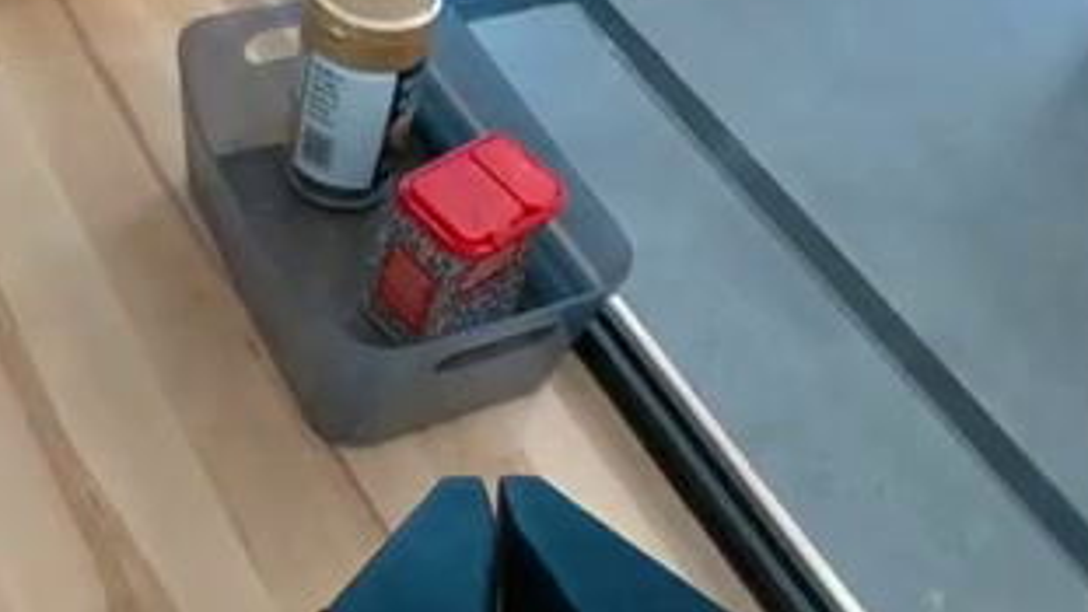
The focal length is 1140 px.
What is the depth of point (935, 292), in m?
1.914
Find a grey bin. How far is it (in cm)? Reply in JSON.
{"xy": [379, 386], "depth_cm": 44.5}
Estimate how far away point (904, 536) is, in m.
1.599
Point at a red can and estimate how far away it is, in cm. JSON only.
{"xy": [477, 197], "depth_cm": 46.6}
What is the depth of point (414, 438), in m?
0.494
